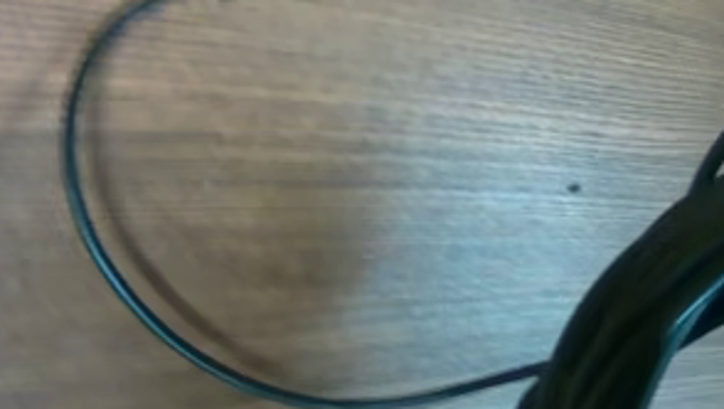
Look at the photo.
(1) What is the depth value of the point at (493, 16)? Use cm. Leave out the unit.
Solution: 27.9
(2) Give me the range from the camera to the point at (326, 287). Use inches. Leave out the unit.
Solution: 10.0
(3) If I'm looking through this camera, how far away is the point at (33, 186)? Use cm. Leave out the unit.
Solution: 21.9
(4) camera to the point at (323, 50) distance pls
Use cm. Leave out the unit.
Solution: 25.2
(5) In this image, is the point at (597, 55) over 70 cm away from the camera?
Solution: No
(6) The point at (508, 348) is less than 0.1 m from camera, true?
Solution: No
